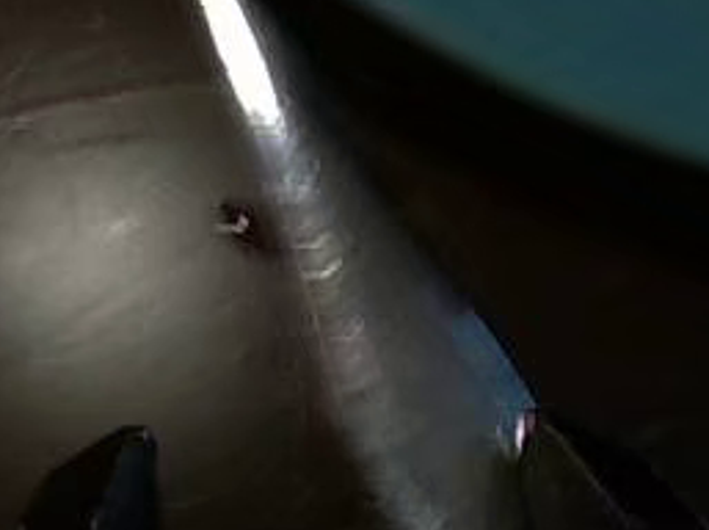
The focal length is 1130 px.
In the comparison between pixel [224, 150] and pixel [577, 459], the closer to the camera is pixel [577, 459].
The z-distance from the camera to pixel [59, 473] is 9 cm.
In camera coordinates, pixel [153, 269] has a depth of 12 cm.
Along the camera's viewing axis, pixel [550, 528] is 10 cm out.
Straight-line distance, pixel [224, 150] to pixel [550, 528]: 5 cm.
